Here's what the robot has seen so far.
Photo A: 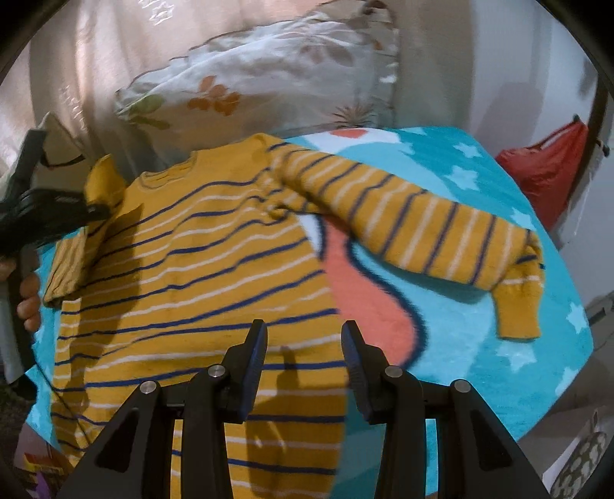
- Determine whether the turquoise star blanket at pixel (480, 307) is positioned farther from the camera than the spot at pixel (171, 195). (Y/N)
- N
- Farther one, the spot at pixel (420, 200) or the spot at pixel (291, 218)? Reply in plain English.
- My answer is the spot at pixel (291, 218).
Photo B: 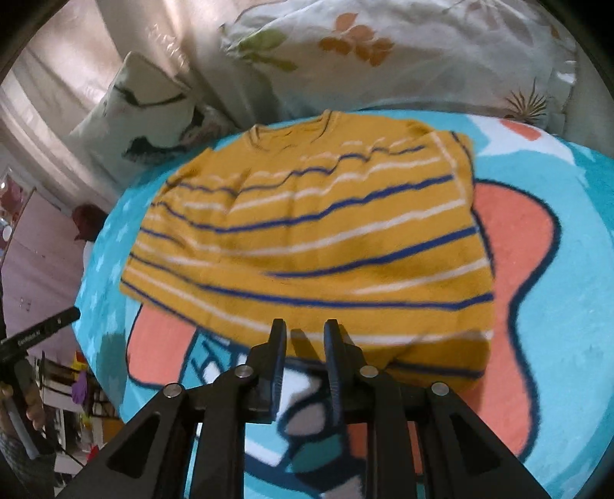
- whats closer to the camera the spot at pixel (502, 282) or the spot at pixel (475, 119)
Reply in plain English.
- The spot at pixel (502, 282), it seems.
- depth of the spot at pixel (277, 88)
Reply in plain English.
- Its depth is about 0.284 metres.
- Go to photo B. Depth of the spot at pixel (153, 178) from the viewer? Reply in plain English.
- About 0.453 metres from the camera.
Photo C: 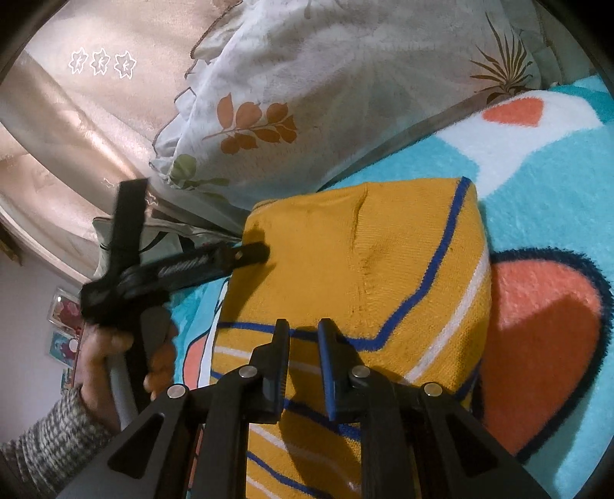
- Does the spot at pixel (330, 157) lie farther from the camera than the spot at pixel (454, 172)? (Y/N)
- Y
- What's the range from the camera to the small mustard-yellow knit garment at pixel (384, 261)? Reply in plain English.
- I'd say 0.110 metres.
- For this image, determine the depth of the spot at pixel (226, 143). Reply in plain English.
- 0.198 metres from the camera.
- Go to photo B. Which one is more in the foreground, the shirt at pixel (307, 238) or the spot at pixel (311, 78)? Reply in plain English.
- the shirt at pixel (307, 238)
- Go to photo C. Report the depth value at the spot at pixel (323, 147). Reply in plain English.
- 0.198 metres or so.
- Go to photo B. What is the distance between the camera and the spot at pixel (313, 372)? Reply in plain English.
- Roughly 0.150 metres.
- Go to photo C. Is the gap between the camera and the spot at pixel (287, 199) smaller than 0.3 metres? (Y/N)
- Y
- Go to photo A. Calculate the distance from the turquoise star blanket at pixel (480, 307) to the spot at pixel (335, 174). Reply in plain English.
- They're about 0.209 metres apart.
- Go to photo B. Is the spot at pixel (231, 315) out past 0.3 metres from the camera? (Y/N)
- N
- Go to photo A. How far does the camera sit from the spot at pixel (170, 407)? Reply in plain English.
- Close to 0.061 metres.
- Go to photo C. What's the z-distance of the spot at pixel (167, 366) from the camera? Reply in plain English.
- Looks like 0.153 metres.
